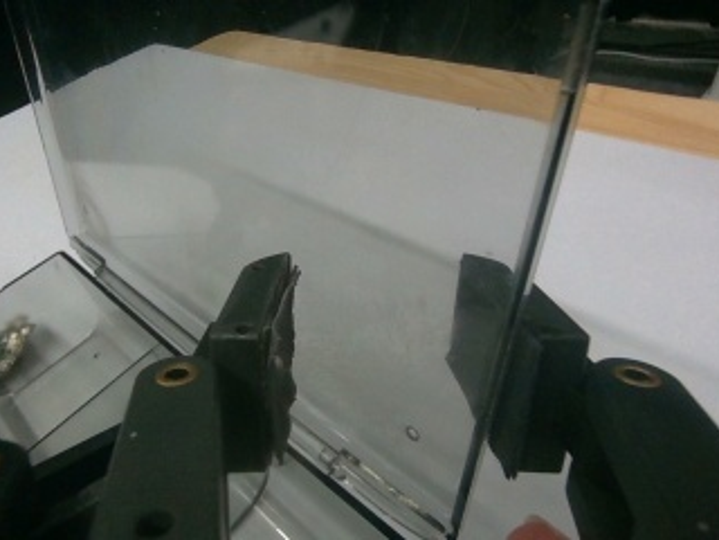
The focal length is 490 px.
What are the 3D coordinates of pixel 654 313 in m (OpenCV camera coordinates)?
(0.109, 0.016, 0.187)

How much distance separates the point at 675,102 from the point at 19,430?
399mm

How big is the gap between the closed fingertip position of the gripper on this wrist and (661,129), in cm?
27.7

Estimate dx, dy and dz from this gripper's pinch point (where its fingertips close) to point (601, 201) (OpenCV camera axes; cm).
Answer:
(11.1, -3.9, 12.3)

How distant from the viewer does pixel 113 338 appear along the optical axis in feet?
0.69

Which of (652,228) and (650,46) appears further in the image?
(650,46)

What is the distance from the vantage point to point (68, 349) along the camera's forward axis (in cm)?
20.7

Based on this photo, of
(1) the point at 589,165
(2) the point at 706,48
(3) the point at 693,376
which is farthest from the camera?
(2) the point at 706,48

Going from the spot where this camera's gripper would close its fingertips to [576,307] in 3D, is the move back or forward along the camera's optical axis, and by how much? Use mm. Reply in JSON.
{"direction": "forward", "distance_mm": 80}

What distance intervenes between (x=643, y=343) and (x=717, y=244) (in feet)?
0.21

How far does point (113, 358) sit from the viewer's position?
0.20m

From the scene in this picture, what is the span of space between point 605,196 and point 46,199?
0.33 meters

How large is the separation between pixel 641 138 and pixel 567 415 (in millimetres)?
280

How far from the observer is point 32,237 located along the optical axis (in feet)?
0.92

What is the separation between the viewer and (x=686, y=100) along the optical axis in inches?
12.66

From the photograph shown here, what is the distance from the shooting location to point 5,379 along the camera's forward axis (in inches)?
7.54

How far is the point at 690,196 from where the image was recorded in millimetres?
229

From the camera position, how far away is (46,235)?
0.924ft

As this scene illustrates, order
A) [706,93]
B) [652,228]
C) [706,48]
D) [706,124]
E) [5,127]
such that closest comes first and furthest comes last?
[652,228], [706,124], [5,127], [706,93], [706,48]

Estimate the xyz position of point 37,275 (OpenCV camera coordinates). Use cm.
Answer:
(-12.8, 0.2, 18.6)

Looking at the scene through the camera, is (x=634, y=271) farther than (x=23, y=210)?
No

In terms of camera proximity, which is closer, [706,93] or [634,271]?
[634,271]

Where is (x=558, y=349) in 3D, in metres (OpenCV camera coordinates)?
(0.029, 0.012, 0.074)

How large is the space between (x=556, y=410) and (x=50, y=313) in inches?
7.82

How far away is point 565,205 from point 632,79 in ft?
5.33

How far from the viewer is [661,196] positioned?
0.23m

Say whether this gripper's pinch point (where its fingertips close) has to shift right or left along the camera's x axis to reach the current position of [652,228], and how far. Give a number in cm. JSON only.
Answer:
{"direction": "right", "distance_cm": 12.5}
